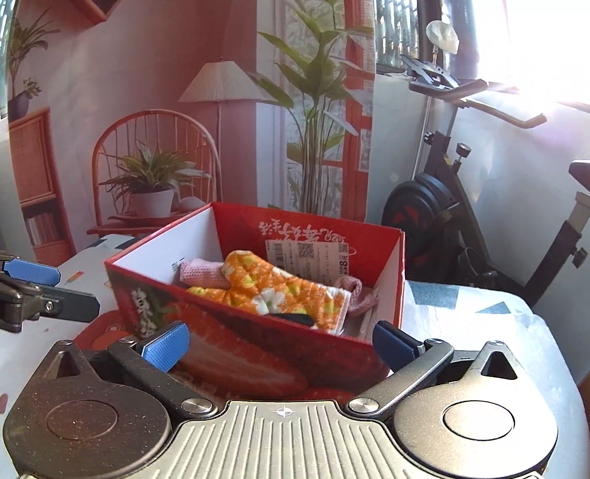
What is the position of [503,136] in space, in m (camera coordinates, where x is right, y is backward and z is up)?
(0.832, -0.846, 0.425)

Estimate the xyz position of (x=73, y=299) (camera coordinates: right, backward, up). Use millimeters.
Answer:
(-136, -132, -35)

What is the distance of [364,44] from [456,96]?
36.7 centimetres

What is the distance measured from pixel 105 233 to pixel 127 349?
2.975 feet

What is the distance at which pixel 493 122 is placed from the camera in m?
0.874

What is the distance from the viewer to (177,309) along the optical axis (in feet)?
0.775

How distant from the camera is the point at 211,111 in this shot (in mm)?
734

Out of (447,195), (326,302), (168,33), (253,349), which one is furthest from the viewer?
(447,195)

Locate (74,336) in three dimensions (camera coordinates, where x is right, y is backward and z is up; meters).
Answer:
(-0.331, -0.310, -0.141)

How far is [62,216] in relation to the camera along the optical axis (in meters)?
0.694

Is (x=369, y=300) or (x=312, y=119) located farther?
(x=312, y=119)

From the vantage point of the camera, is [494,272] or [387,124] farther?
[387,124]

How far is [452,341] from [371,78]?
2.682 feet

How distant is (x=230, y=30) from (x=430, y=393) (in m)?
0.895

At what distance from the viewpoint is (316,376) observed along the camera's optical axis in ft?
0.671

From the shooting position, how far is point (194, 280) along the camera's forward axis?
0.358m

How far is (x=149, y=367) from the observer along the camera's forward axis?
0.222ft

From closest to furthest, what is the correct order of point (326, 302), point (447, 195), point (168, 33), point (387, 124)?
point (326, 302)
point (168, 33)
point (447, 195)
point (387, 124)

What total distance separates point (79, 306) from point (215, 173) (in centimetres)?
73.1

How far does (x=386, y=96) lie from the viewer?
1.160m

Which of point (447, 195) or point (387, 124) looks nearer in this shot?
point (447, 195)

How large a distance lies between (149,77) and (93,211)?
1.494 ft

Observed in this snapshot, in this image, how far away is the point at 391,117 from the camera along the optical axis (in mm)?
1210
